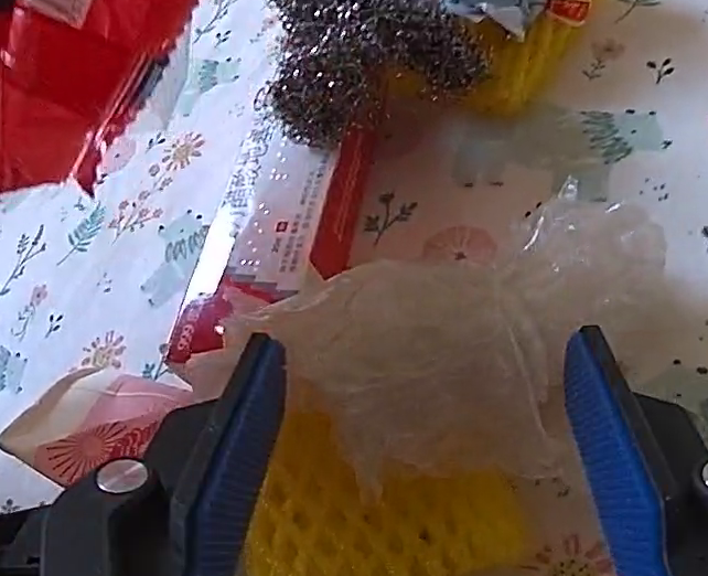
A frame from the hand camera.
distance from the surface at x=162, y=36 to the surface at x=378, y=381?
0.078 meters

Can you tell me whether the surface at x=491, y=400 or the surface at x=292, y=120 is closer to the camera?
The surface at x=491, y=400

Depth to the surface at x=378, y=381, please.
0.136 meters

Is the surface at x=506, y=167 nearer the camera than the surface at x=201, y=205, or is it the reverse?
The surface at x=506, y=167

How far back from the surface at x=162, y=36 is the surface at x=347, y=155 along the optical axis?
0.093 meters

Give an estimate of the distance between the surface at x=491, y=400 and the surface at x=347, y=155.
0.100 meters

